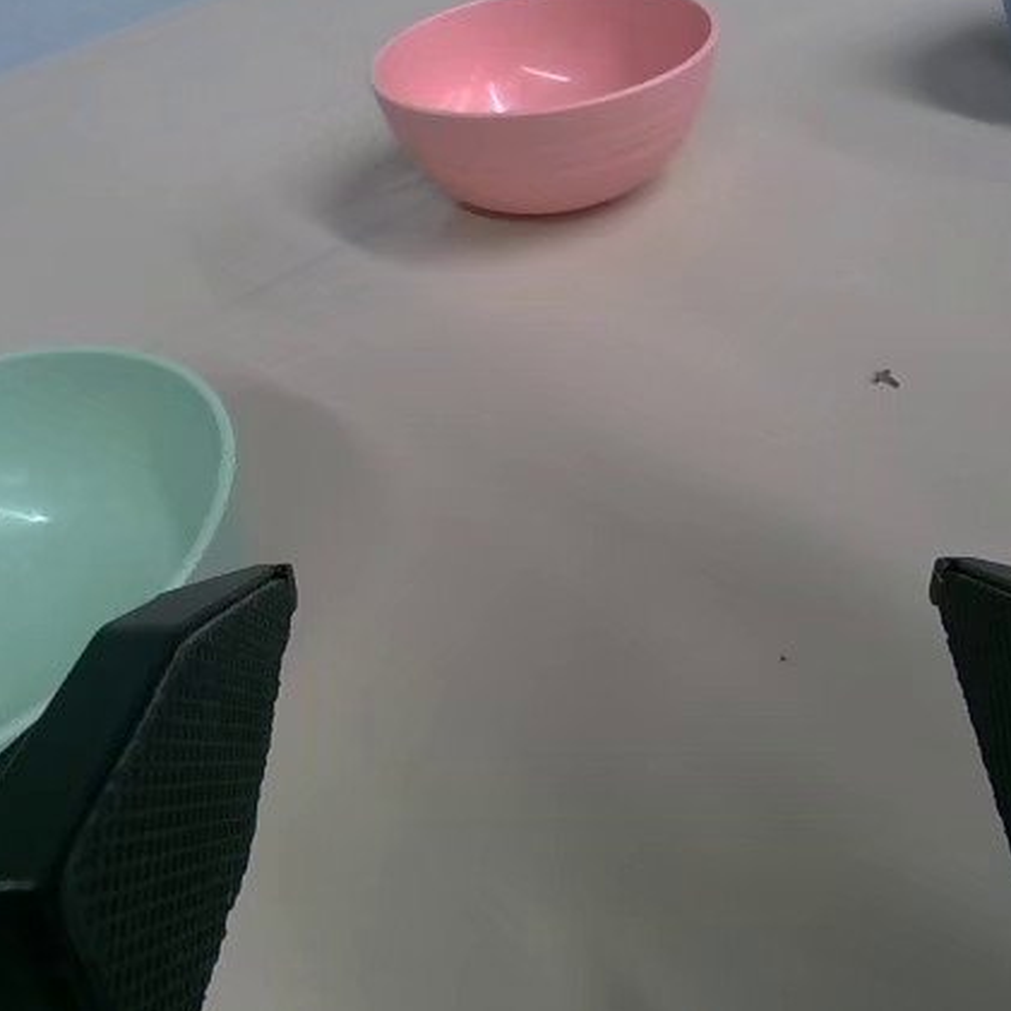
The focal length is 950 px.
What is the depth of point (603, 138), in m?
0.317
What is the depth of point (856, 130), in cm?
38.8
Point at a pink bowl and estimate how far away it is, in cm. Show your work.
Pixel: (594, 123)
Opposite edges: (378, 99), (702, 99)
Size in pixels = 702 - 378 = 324 px
Actual size ≈ 11.4 cm
Depth = focal length × actual size / size in pixels = 950 × 11.4 / 324 = 33.4 cm
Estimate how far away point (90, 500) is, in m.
0.266
